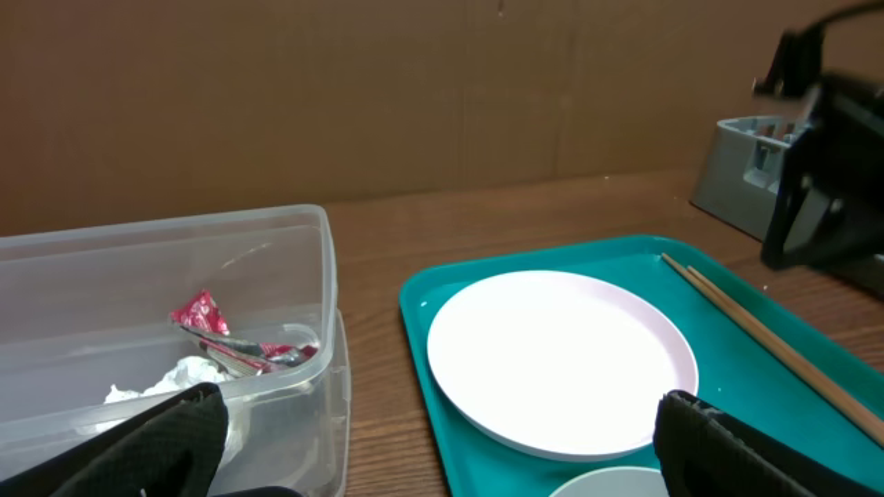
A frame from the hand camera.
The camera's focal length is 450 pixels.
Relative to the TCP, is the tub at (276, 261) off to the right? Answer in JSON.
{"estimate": false}
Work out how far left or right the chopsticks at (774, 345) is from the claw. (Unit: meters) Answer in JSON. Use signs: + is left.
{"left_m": -0.255}
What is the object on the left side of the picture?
It is a clear plastic container.
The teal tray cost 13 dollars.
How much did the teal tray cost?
The teal tray cost 13 dollars.
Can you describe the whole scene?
A wooden table holds a see-through plastic container with crumpled rubbish in it, next to a teal tray with white dishes and a pair of thin wooden sticks. A grey bin-like object and part of a black mechanical device are on the right. Dark gripper fingers show along the bottom edge.
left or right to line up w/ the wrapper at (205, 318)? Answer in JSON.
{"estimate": "left"}
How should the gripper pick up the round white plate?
Grip it by the rim and keep it level.
